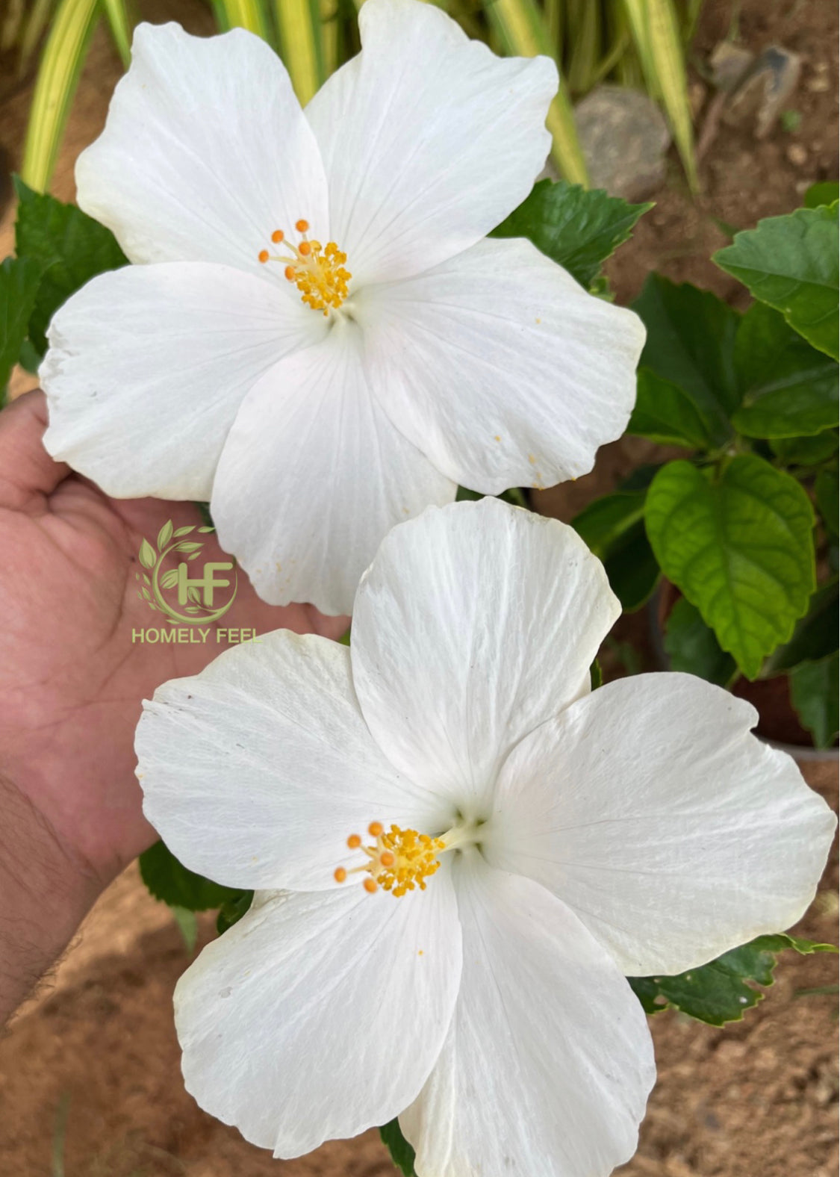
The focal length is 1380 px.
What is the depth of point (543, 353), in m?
0.35
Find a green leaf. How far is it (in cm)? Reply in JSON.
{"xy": [737, 549], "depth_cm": 40.7}
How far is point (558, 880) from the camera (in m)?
0.32
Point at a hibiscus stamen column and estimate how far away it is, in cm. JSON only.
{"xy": [402, 856], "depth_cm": 31.9}
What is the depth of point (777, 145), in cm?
71.1
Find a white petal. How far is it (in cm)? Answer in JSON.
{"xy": [661, 823], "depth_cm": 31.3}
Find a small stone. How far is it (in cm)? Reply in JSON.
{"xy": [623, 140], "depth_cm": 70.7}
